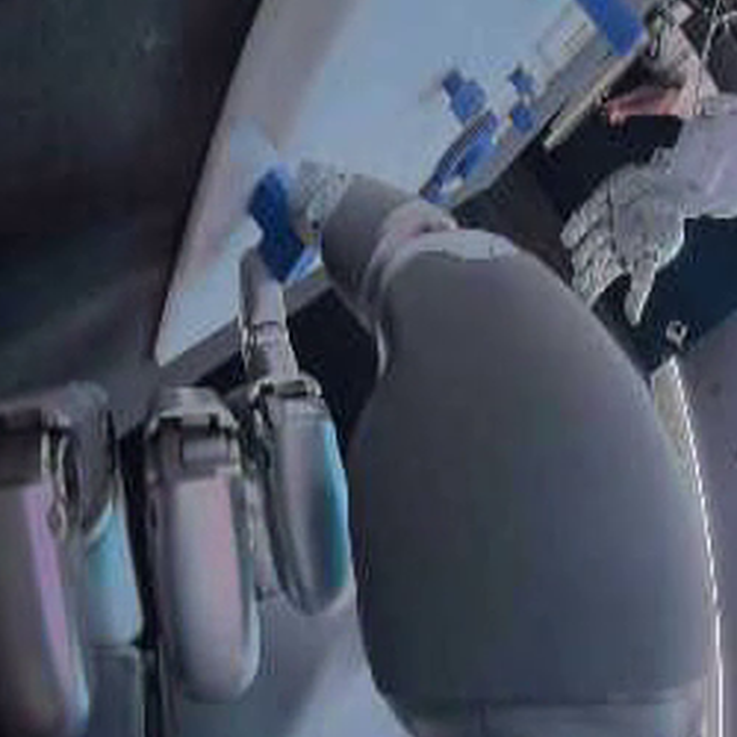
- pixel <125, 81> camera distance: 6.2 cm.
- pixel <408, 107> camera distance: 12.7 cm.
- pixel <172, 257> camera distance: 12.5 cm.
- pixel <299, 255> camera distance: 11.7 cm.
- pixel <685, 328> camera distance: 226.8 cm.
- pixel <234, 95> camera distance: 8.6 cm.
